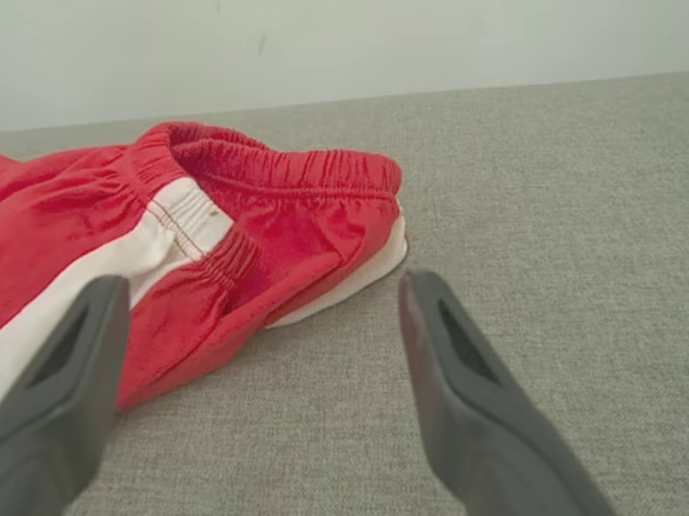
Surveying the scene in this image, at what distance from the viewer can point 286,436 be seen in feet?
0.68

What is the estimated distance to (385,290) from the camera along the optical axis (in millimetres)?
257

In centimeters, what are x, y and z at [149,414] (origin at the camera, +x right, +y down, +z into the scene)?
(-6.4, 5.2, 21.7)

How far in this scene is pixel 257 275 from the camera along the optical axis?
0.723ft

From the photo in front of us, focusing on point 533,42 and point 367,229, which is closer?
point 367,229

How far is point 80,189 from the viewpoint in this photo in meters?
0.21

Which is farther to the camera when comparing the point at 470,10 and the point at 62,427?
the point at 470,10

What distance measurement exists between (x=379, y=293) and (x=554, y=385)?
0.07m

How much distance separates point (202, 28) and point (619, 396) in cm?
51.4

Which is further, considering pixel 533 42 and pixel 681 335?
pixel 533 42

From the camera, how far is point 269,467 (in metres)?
0.20

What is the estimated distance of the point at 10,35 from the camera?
621mm

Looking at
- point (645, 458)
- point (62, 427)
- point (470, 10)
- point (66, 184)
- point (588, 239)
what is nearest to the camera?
point (62, 427)

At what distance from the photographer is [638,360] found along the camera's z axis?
22.2cm

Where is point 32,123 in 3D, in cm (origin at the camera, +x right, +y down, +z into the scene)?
(-31.4, -13.6, 66.5)

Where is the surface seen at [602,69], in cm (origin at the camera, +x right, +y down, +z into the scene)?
(22.2, -16.2, 60.6)

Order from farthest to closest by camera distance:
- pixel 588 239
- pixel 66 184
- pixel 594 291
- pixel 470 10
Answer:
pixel 470 10 > pixel 588 239 > pixel 594 291 > pixel 66 184

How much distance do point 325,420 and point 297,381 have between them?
0.02m

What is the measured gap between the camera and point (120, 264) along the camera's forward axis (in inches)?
7.84

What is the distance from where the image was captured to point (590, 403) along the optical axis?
0.21m

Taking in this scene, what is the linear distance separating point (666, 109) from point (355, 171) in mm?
232

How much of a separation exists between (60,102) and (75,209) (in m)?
0.50

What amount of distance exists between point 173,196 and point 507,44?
1.533 feet
